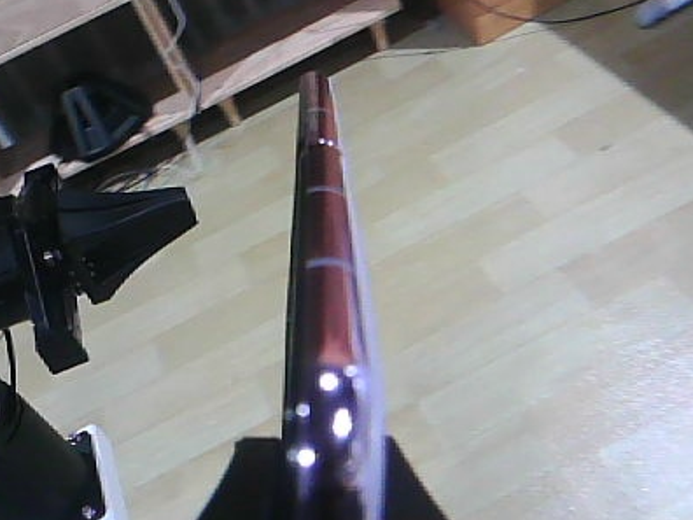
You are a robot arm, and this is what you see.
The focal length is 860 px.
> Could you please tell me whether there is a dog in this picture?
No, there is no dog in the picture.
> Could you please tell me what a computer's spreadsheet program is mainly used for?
It is mainly used for organising data in rows and columns and doing calculations with it.
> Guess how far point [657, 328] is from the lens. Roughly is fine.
Maybe 1.5 meters.
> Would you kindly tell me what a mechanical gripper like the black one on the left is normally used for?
It is normally used for grasping and holding objects.
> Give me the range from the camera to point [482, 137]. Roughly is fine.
Roughly 2.0 meters.
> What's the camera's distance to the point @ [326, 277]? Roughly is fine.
Somewhere near 0.1 meters.
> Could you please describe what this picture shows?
A shiny, reddish, elongated object stands out in the centre above a light wood-look floor, with a black robotic gripper on the left and wooden furniture in the background.
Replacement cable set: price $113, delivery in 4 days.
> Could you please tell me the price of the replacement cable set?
It is $113.
